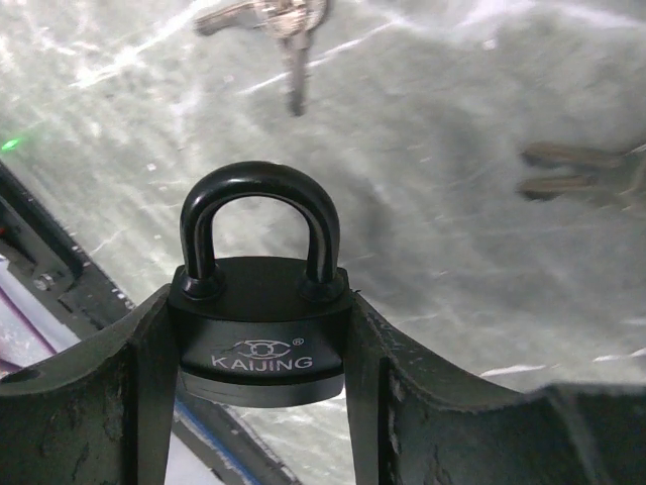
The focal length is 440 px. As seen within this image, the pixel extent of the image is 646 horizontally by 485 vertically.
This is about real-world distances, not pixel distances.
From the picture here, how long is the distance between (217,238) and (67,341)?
0.274m

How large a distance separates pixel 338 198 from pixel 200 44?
72mm

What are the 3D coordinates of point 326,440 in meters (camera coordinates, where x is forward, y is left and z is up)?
(0.270, -0.002, -0.123)

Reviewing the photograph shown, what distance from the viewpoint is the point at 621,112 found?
0.360ft

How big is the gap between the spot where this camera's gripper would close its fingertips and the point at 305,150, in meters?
0.053

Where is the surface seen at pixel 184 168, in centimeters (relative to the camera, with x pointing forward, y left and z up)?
(18.7, 6.1, 3.3)

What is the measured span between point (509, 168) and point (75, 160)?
207 millimetres

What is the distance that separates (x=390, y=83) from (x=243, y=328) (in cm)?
8.2

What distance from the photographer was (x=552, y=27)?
4.15 inches

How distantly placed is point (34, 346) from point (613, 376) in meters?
0.510

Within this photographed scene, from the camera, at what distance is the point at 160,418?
107mm

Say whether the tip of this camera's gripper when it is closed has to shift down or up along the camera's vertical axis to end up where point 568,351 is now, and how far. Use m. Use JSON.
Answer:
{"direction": "down", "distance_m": 0.019}

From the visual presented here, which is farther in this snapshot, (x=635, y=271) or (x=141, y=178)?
(x=141, y=178)

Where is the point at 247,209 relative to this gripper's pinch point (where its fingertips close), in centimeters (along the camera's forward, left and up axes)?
(3.6, 1.3, 3.2)

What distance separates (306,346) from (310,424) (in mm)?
164

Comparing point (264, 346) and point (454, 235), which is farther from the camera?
point (454, 235)

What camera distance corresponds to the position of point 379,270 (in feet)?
0.564

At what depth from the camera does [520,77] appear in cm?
11.4

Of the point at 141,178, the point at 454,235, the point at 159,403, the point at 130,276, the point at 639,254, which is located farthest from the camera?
the point at 130,276

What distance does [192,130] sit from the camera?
0.565 ft

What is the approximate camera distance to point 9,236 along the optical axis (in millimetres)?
304

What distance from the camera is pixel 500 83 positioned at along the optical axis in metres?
0.117

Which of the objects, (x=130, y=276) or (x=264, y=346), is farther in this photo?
(x=130, y=276)

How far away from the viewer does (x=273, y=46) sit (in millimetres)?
137

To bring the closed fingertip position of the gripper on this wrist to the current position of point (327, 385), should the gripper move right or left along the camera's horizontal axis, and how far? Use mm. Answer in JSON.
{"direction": "right", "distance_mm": 21}

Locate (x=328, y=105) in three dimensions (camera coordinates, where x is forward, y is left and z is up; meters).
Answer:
(0.141, -0.001, 0.044)

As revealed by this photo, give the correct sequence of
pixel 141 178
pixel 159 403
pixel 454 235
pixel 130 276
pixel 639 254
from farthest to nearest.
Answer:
pixel 130 276
pixel 141 178
pixel 454 235
pixel 639 254
pixel 159 403
